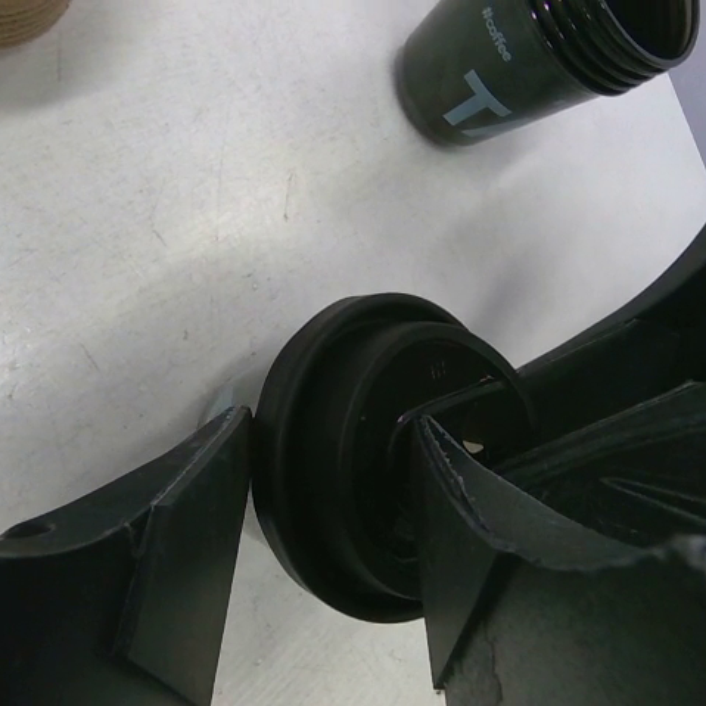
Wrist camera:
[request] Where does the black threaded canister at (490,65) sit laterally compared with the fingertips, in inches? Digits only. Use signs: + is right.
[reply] 2.5
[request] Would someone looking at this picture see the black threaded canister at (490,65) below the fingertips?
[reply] no
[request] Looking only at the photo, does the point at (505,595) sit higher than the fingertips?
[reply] no
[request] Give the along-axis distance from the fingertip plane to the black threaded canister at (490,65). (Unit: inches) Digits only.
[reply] 6.8
